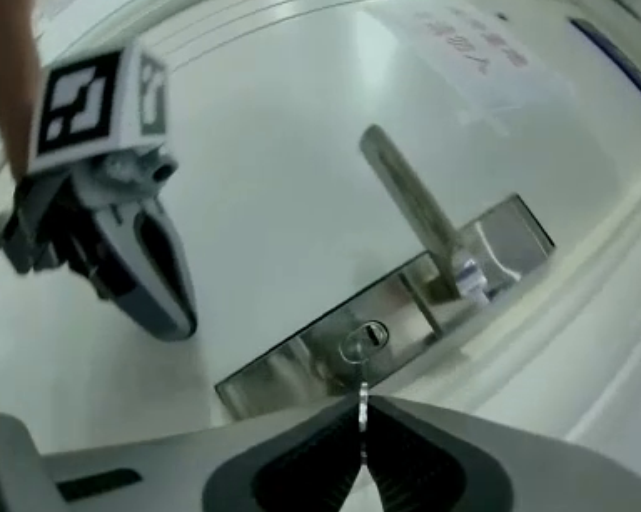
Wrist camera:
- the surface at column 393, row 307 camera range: 18 cm.
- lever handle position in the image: column 409, row 205
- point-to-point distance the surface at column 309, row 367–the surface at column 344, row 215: 13 cm.
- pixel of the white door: column 264, row 159
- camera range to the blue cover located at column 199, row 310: Not in frame.
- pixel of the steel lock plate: column 277, row 367
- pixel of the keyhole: column 358, row 344
